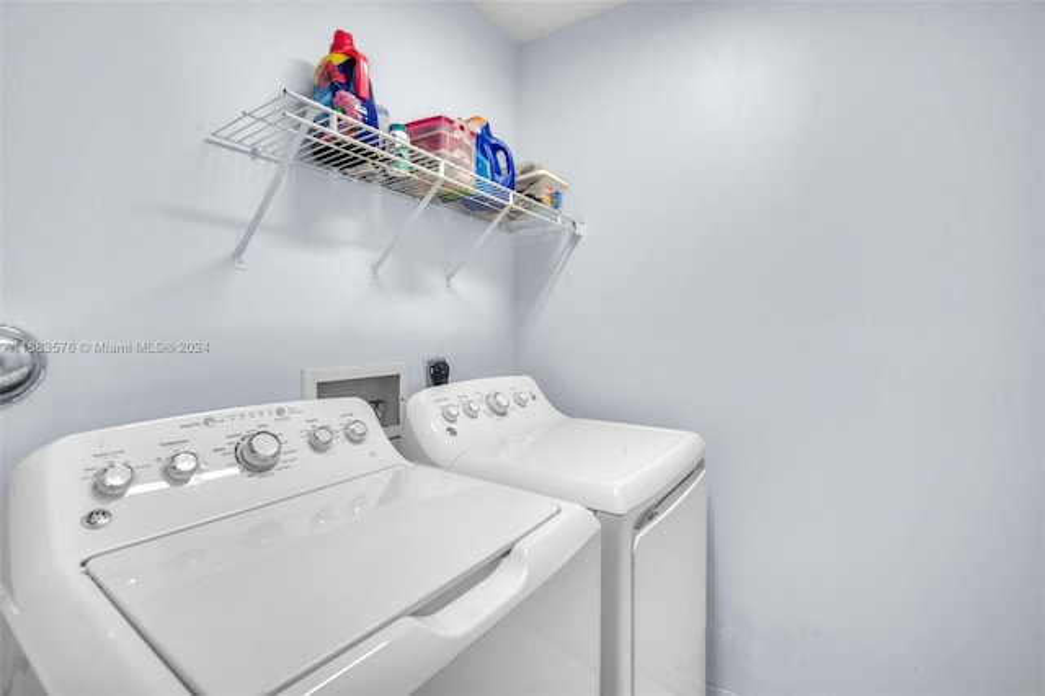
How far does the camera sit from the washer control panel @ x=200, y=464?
3.2 ft
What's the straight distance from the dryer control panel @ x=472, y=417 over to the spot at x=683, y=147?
3.5 ft
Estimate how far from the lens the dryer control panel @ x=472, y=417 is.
4.8 ft
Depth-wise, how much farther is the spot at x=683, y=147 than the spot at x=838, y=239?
0.8 ft
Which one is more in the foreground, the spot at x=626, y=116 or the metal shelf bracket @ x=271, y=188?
The metal shelf bracket @ x=271, y=188
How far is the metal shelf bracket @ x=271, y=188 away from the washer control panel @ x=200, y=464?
1.9 ft
